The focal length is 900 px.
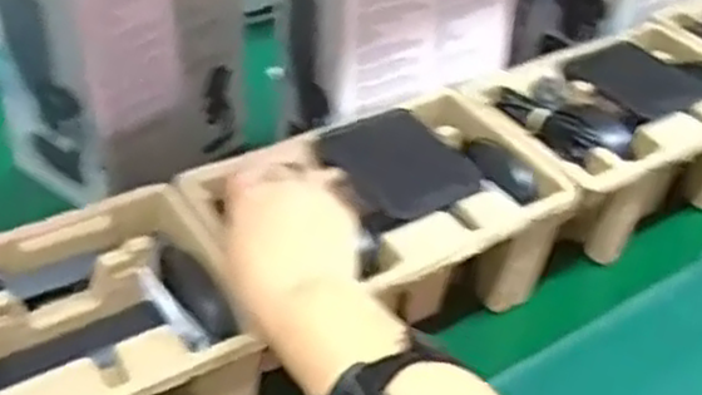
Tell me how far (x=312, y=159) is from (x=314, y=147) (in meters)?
0.012

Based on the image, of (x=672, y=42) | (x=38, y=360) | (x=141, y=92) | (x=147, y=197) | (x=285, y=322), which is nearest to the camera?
(x=285, y=322)

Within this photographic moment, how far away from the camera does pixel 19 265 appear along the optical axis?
533 mm

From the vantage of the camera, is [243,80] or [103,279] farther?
[243,80]

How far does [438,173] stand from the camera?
59.2 centimetres

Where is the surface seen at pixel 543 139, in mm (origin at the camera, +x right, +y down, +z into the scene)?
(141, -42, 652)

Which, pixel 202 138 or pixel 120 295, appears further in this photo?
pixel 202 138

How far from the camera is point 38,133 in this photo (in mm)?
702

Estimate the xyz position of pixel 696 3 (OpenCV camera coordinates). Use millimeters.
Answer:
(319, -180, 813)

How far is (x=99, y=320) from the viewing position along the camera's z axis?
1.716 feet

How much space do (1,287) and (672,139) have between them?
453mm

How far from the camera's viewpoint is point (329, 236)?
0.484 meters

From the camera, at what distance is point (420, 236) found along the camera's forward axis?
55.2 centimetres

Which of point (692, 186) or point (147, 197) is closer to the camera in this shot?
point (147, 197)

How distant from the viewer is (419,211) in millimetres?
576

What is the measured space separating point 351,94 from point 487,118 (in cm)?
10.0

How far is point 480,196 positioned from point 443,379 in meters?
0.226

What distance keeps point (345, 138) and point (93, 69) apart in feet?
0.564

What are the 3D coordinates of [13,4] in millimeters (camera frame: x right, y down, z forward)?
(-232, -133, 638)

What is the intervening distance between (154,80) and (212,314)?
0.717 feet

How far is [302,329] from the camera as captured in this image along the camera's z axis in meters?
0.455

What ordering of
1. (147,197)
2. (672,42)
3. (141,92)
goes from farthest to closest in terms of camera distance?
(672,42) → (141,92) → (147,197)

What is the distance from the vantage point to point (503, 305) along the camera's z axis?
644 mm
